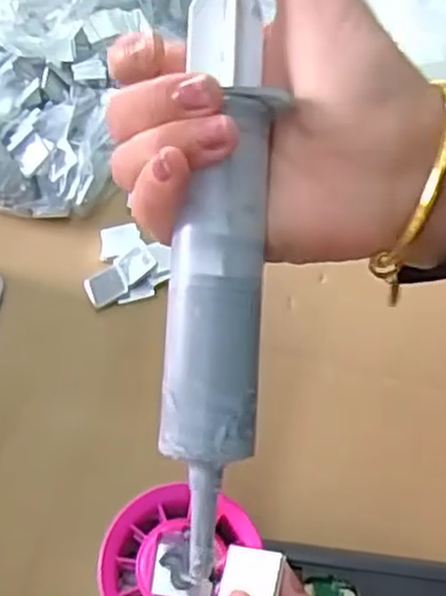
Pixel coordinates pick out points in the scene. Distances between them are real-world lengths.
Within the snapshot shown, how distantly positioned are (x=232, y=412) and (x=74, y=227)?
0.22m

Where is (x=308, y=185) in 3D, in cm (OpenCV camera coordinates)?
(2.8, -3.7, 24.4)

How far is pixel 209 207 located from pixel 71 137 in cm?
20.8

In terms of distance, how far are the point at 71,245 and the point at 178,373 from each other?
0.668 ft

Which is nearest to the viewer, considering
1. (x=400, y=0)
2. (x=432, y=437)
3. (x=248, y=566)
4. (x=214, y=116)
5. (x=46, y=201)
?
(x=214, y=116)

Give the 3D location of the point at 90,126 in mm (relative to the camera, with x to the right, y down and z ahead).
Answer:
(-77, -100, 428)

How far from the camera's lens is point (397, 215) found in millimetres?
242

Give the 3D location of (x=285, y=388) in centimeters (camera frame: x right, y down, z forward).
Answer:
(3.1, 4.4, 37.8)

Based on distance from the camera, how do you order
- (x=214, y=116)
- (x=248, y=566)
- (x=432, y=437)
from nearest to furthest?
(x=214, y=116) → (x=248, y=566) → (x=432, y=437)

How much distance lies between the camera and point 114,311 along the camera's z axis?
0.39 m

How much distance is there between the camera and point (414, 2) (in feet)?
1.76

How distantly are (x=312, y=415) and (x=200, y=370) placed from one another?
0.16 meters

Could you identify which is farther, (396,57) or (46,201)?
(46,201)

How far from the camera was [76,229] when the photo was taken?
16.65 inches

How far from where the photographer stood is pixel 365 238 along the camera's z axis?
248 millimetres

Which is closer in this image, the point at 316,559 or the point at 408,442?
the point at 316,559

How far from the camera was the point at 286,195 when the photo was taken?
0.821 ft

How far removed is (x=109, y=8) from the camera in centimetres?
47.3

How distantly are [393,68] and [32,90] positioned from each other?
263 millimetres

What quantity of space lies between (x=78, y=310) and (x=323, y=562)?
179 mm

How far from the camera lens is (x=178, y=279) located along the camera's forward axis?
0.24 m

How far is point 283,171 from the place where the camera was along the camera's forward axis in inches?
9.98

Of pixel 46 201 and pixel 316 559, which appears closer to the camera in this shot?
pixel 316 559
